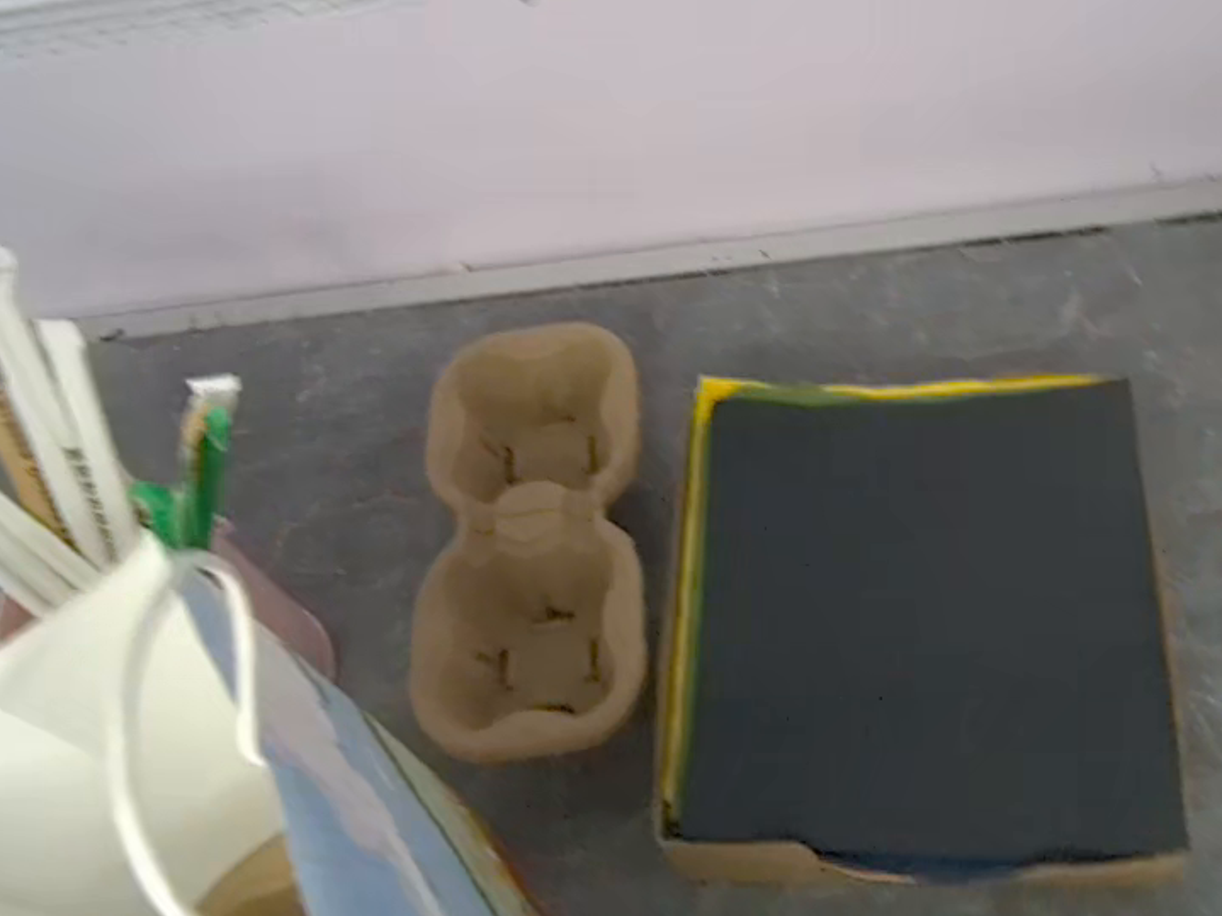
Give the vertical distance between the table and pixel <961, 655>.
49 millimeters

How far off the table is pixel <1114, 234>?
0 millimeters

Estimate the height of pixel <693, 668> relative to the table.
53 millimeters

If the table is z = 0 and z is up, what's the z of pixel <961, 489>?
53 millimeters

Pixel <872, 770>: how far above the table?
50 millimeters

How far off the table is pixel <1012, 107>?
50 millimeters

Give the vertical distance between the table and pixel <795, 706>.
52 millimeters

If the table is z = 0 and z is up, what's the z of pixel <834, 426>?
55 millimeters

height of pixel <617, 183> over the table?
32 millimeters

